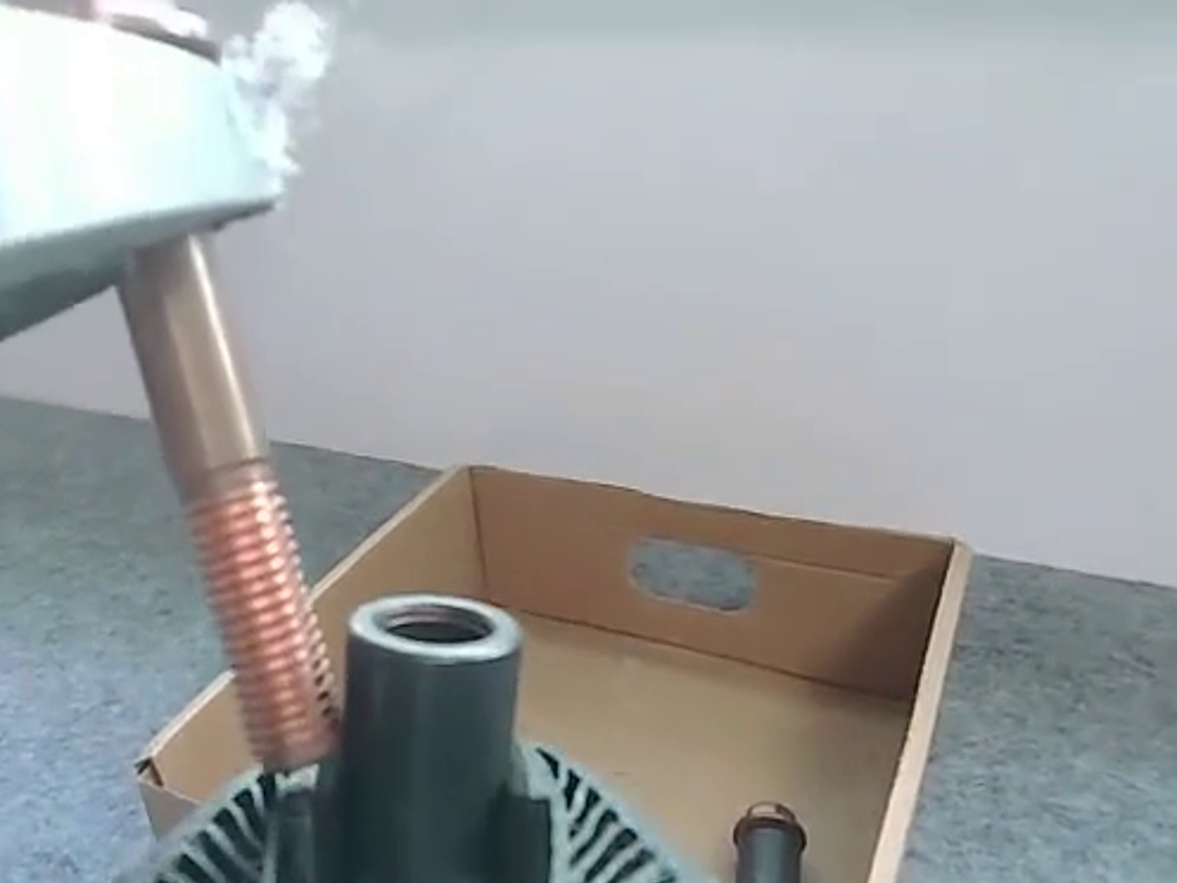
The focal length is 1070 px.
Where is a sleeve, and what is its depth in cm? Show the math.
Position in the image: (423, 763)
Edge pixels: (319, 774), (525, 774)
Apparent size = 525 - 319 = 206 px
Real size ~ 2.3 cm
Distance from the camera = focal length * real size / apparent size = 1070 * 2.3 / 206 = 11.9 cm
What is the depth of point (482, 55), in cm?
43.5
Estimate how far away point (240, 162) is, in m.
0.092
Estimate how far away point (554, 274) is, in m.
0.472
